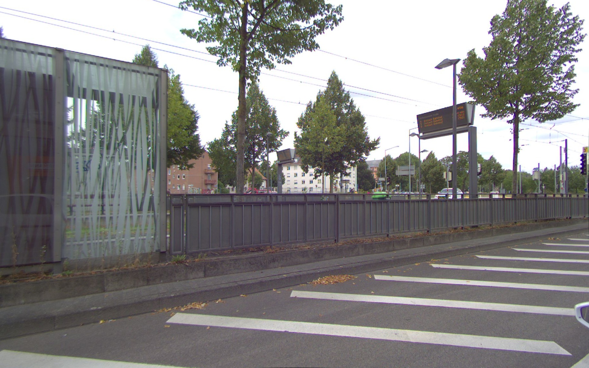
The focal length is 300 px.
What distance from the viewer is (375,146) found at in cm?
3690

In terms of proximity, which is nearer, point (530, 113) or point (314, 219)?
point (314, 219)

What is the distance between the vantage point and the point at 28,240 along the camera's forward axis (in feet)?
12.1

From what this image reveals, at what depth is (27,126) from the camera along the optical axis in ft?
12.2

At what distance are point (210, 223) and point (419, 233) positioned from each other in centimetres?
498

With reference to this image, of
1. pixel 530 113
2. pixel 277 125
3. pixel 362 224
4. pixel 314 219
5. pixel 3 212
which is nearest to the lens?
pixel 3 212

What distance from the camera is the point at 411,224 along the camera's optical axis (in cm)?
708

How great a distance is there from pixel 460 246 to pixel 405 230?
122 cm

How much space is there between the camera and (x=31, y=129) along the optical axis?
3715 millimetres

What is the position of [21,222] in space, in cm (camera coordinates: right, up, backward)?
(-333, -42, -366)

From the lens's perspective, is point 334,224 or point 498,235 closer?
point 334,224

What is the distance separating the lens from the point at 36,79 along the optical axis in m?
3.76

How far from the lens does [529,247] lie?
7468mm

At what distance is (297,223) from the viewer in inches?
216

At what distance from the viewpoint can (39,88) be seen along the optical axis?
379 cm

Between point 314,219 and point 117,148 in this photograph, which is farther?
point 314,219

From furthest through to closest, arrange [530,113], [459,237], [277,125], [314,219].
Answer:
[277,125] > [530,113] > [459,237] > [314,219]

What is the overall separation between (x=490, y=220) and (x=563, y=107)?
4.79 m

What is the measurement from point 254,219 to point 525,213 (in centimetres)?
962

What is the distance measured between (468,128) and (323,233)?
5.83 m

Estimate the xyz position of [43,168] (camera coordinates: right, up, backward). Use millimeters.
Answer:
(-3159, 215, -3765)

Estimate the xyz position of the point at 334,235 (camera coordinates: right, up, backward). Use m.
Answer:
(0.73, -0.93, -5.88)

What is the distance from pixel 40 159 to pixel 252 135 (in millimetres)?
26414
